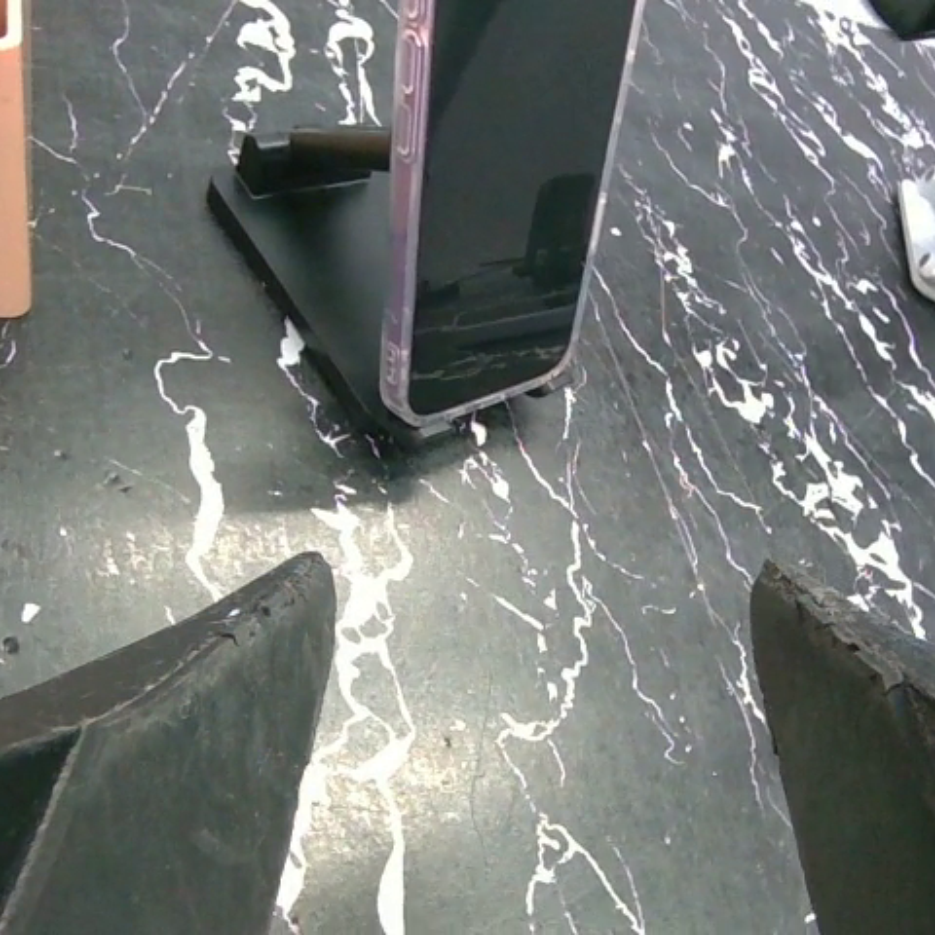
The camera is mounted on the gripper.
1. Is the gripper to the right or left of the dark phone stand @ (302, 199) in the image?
right
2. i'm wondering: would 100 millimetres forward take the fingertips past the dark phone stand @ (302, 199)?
No.
